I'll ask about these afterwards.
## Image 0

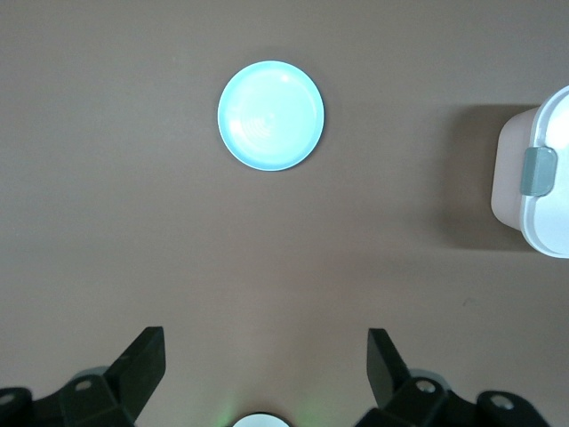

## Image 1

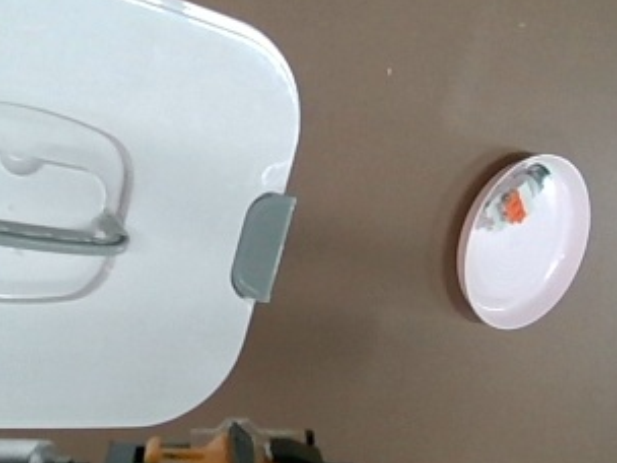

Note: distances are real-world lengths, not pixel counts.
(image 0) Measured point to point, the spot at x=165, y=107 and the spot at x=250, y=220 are 257 millimeters apart.
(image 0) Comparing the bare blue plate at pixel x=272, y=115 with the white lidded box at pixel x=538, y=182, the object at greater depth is the bare blue plate.
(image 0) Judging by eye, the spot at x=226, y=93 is 604 millimeters from the camera.
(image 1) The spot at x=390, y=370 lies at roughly 787 millimeters from the camera.
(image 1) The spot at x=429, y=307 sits 796 millimeters from the camera.
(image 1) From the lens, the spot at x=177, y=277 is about 433 millimeters away.
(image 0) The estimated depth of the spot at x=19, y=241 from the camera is 682 millimeters.
